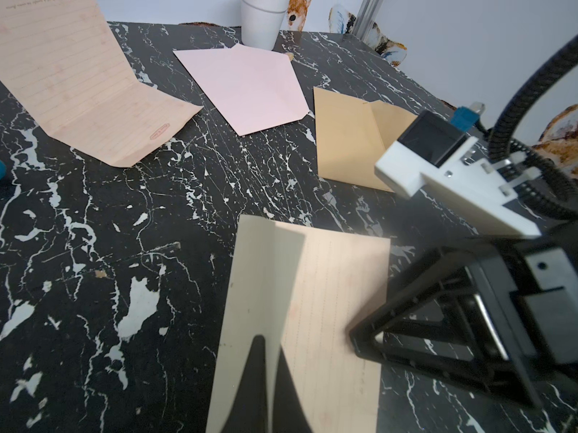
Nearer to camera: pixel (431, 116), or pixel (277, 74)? Pixel (431, 116)
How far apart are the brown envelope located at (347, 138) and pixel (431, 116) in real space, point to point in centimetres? 23.0 centimetres
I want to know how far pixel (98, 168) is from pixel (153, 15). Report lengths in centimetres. 38.4 centimetres
